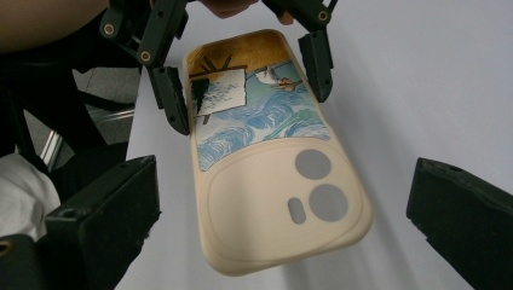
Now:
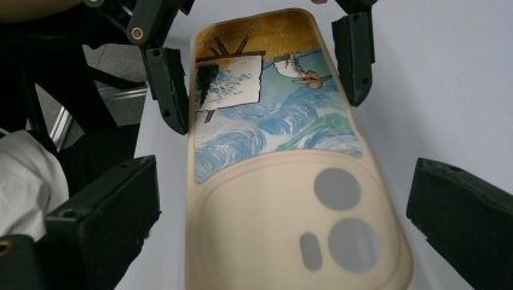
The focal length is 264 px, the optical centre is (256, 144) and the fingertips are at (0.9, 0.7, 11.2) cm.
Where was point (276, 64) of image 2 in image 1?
[256, 75]
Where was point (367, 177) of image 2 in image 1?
[335, 153]
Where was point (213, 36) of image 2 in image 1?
[202, 56]
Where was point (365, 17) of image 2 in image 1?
[322, 34]
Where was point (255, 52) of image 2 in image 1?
[239, 66]
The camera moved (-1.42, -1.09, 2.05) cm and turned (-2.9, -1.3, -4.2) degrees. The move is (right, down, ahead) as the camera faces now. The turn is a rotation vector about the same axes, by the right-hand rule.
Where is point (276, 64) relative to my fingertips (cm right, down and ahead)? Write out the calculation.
Match in image 1: (256, 75)
Lens distortion: small
Without the rotation = (256, 75) rotated by (2.9, 1.3, 4.2) degrees = (268, 61)
Disparity in x = 268 − 276 = -8 px, too small to triangulate
Estimated depth ≈ 14.3 cm
Right of the camera = (x − centre x) × depth ÷ focal length = (276 − 256) × 14.3 ÷ 264 = 1.1 cm
Down from the camera = (y − centre y) × depth ÷ focal length = (64 − 144) × 14.3 ÷ 264 = -4.3 cm
From the fingertips = (right, down, depth) − fingertips = (1.1, -4.3, 14.3) − (0.9, 0.7, 11.2) = (0.2, -5.0, 3.1) cm
Between the fingers? no
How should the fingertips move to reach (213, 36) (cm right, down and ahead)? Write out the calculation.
Match in image 1: (202, 56)
Lens distortion: small
Without the rotation = (202, 56) rotated by (2.9, 1.3, 4.2) degrees = (214, 38)
Disparity in y = 38 − 36 = 2 px, too small to triangulate
Estimated depth ≈ 16.2 cm
Right of the camera = (x − centre x) × depth ÷ focal length = (213 − 256) × 16.2 ÷ 264 = -2.6 cm
Down from the camera = (y − centre y) × depth ÷ focal length = (36 − 144) × 16.2 ÷ 264 = -6.6 cm
From the fingertips = (right, down, depth) − fingertips = (-2.6, -6.6, 16.2) − (0.9, 0.7, 11.2) = (-3.5, -7.3, 5.0) cm
Between the fingers? no
